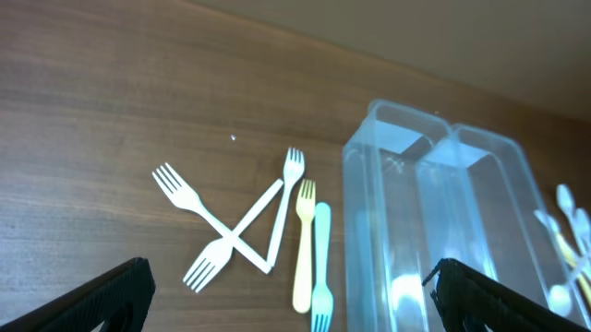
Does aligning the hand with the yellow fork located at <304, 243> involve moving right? Yes
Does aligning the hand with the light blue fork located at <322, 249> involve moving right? Yes
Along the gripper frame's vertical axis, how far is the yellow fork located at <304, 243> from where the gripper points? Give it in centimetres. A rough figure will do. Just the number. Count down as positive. 17
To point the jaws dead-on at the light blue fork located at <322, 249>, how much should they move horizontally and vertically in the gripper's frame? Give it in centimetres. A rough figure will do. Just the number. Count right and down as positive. [3, 18]
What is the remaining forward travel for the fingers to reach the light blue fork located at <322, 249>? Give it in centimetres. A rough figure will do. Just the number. 22
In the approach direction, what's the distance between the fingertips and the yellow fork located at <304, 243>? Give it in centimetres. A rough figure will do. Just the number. 21
